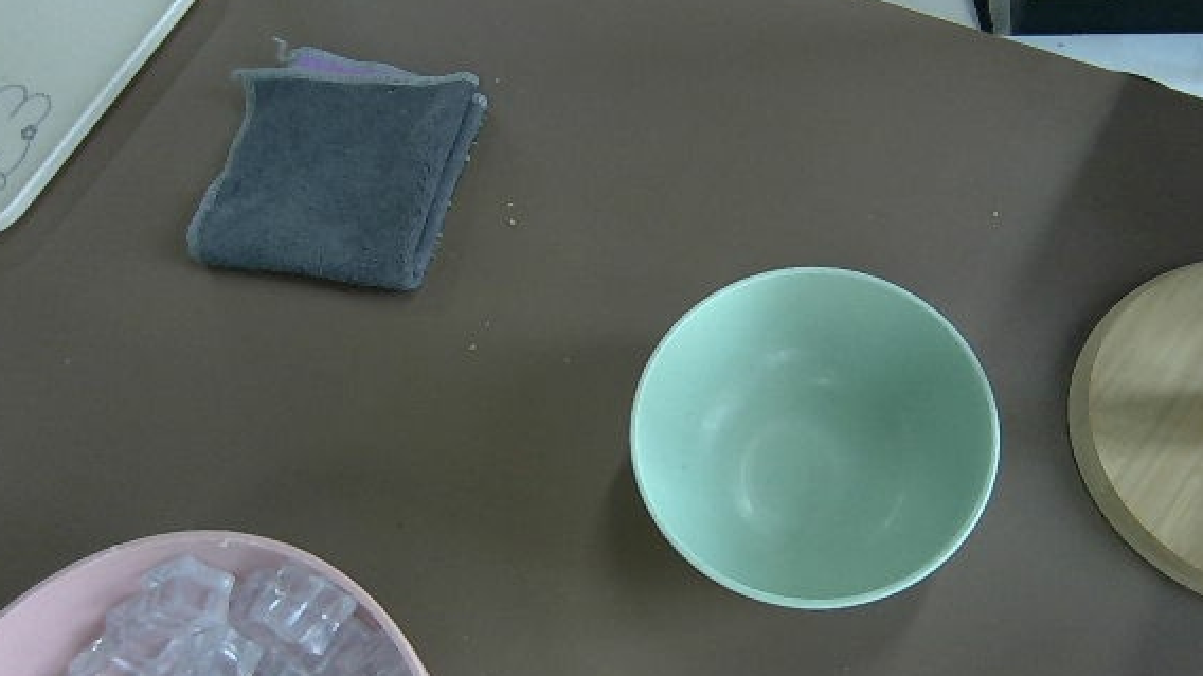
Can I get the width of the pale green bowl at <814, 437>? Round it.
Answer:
5 inches.
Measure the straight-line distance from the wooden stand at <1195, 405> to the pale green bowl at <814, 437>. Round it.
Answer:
6 inches.
